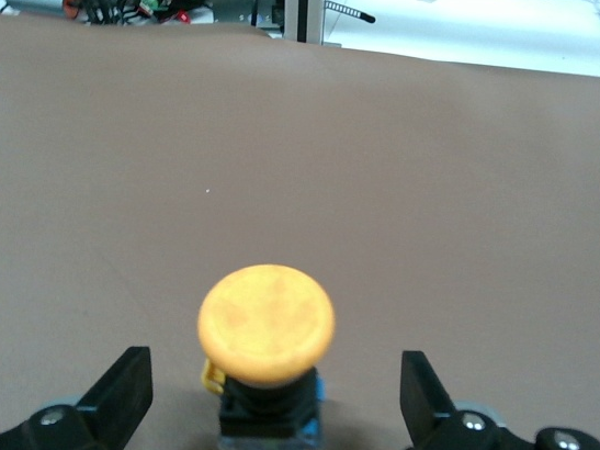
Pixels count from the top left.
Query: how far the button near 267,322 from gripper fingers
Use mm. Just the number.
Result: 63
